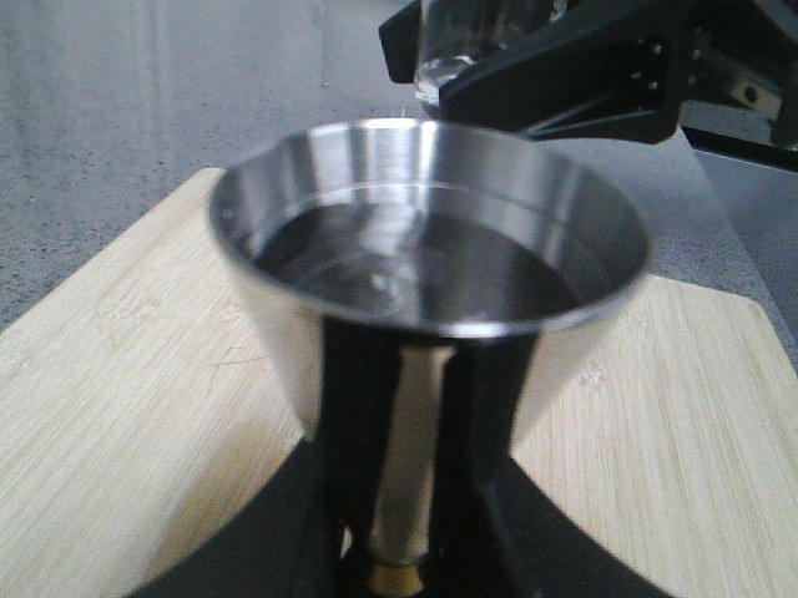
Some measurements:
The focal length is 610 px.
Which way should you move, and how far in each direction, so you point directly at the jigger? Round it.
0 centimeters to the right, 4 centimeters up
